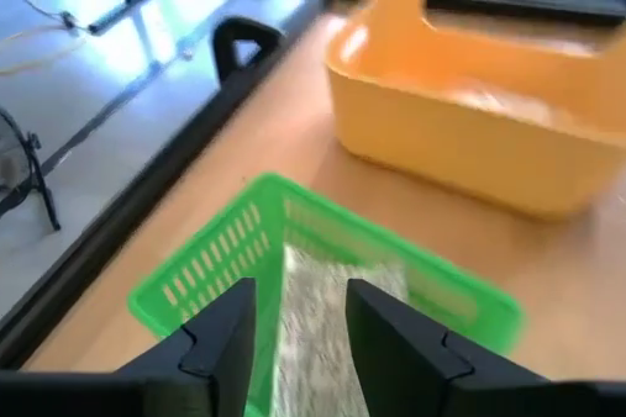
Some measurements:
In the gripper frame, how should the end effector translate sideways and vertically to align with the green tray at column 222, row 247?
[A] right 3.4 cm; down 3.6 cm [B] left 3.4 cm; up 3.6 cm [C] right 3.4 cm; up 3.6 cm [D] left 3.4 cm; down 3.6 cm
[D]
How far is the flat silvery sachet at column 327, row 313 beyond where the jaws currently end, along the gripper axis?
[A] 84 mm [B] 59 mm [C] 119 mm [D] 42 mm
[A]
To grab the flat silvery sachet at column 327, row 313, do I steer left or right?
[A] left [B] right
[B]
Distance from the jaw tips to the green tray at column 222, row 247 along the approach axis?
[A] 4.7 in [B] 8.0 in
[A]
